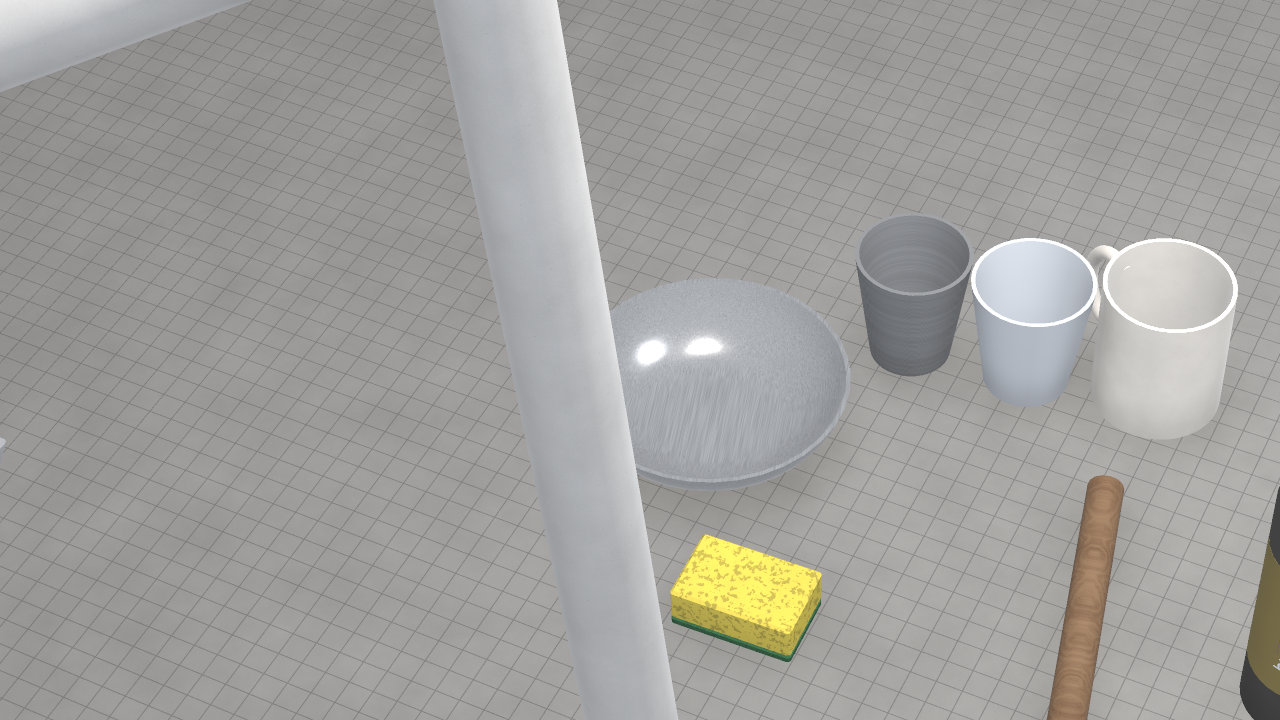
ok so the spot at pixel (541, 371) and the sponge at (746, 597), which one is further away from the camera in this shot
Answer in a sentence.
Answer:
Between the spot at pixel (541, 371) and the sponge at (746, 597), the greater distance from the camera belongs to the sponge at (746, 597).
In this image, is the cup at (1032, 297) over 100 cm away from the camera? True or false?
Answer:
true
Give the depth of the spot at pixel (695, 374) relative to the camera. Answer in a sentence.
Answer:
Along the camera's viewing axis, the spot at pixel (695, 374) is 198 cm out.
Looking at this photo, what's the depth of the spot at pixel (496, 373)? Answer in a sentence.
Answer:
The camera depth at the spot at pixel (496, 373) is 200 cm.
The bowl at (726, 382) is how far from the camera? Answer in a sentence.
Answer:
The depth of the bowl at (726, 382) is 198 cm.
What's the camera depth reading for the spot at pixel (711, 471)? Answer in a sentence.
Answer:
In camera coordinates, the spot at pixel (711, 471) has a depth of 192 cm.
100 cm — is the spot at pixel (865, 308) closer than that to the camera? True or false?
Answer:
false
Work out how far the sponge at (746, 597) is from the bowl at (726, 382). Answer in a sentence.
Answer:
The estimated distance from the bowl at (726, 382) to the sponge at (746, 597) is 22 cm.
